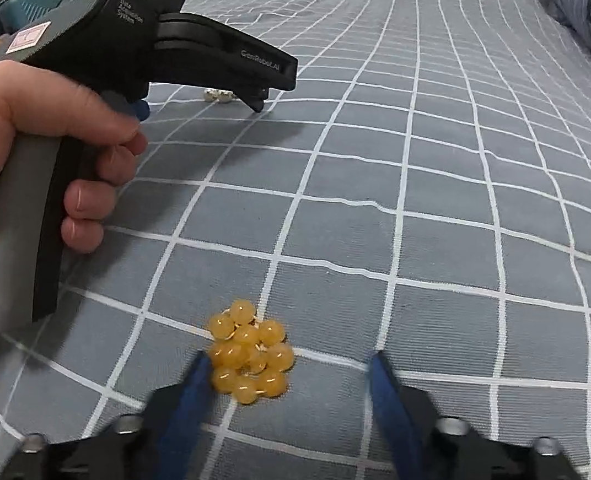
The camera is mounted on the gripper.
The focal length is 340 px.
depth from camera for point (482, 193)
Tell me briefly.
Roughly 17 centimeters.
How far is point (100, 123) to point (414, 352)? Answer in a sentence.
I get 15 centimeters.
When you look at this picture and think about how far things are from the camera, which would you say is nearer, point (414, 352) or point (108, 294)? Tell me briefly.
Point (414, 352).
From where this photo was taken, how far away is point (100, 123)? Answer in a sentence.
The camera is 11 centimeters from point (100, 123).
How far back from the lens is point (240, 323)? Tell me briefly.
Close to 13 centimeters.
